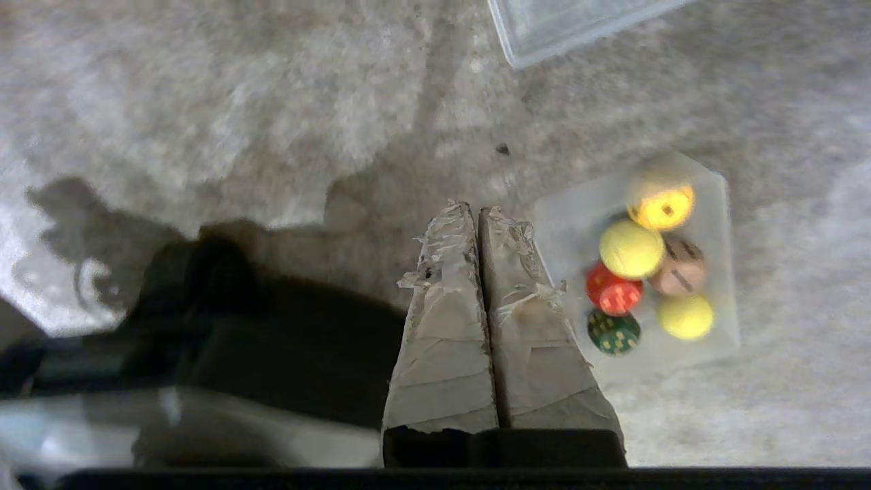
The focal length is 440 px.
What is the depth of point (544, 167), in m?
0.47
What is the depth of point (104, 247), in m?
0.56
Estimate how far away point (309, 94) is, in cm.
43.8
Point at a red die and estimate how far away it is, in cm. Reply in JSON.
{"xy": [615, 293], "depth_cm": 50.9}
